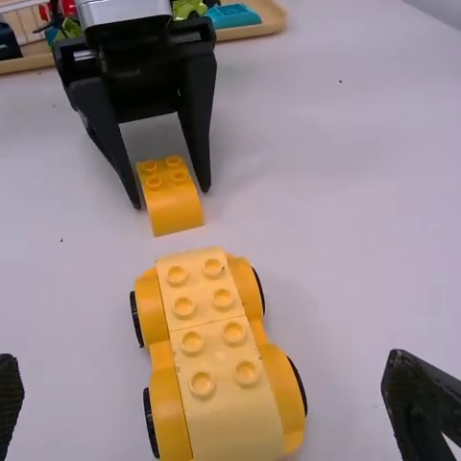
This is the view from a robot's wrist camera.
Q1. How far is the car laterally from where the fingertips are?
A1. 0.4 cm right

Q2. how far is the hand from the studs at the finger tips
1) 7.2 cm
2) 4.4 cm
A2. 2

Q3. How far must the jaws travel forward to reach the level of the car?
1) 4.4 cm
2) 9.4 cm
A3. 1

